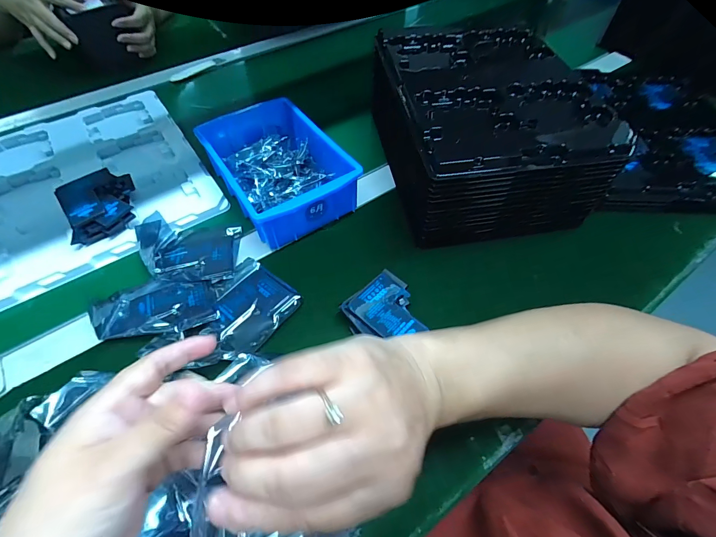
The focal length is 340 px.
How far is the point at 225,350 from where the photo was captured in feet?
1.037

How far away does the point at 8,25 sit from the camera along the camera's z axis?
64.2 centimetres

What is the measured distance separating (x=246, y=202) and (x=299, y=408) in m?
0.273

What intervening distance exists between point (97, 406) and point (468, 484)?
25.7cm

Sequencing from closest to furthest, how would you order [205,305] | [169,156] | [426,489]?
[426,489]
[205,305]
[169,156]

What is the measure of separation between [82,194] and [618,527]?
57.8cm

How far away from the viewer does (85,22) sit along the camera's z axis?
0.594 metres

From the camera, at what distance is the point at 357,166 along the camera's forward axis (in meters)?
0.384

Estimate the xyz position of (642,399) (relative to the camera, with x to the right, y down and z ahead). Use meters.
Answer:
(0.181, 0.083, 0.218)

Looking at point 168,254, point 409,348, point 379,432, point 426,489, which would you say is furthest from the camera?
point 168,254

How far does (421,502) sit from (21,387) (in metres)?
0.371

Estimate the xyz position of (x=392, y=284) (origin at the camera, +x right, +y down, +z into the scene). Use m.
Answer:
(0.035, 0.016, 0.345)

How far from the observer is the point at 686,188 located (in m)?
0.408

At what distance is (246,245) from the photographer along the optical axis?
404 millimetres

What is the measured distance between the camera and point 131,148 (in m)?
0.509

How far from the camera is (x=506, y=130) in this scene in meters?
0.354

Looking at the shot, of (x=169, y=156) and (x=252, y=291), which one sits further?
(x=169, y=156)

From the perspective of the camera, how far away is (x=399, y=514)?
0.256 m

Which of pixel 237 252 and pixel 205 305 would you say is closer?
pixel 205 305

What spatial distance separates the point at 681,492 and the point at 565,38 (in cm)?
97.3

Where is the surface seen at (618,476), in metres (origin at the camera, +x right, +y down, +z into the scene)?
(0.175, 0.140, 0.230)

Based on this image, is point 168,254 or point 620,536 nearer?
point 620,536
